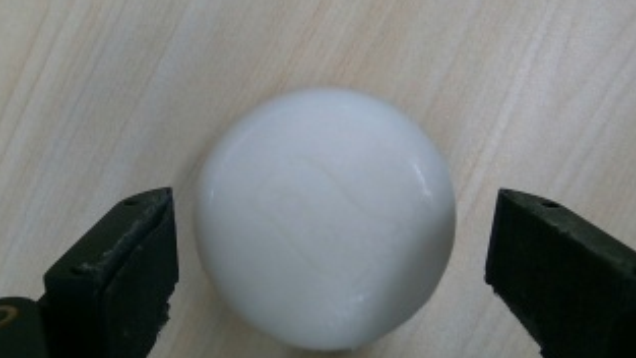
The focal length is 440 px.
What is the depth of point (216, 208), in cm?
10.3
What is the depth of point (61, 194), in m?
0.139
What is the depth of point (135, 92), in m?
0.139
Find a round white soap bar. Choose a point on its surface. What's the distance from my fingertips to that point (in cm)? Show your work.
Where the fingertips would meet: pixel (332, 216), depth: about 11.4 cm
Round white soap bar: pixel (326, 206), depth: about 10.1 cm
Ahead = object depth - fingertip depth = 10.1 - 11.4 = -1.3 cm
Right of the fingertips: about -0.2 cm
Down from the fingertips: about -0.3 cm
Distance = sqrt(ahead^2 + right^2 + down^2) = sqrt((-1.3)^2 + (-0.2)^2 + (-0.3)^2) = 1.3 cm
